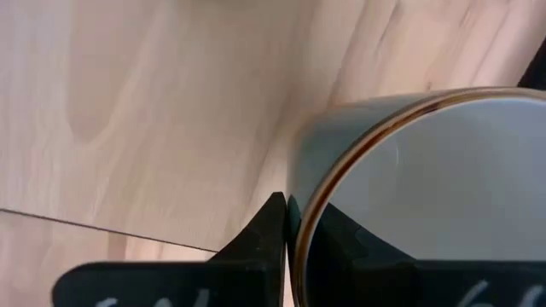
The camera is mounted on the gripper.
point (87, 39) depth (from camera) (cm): 13
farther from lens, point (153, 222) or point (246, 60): point (153, 222)
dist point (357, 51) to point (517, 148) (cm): 11
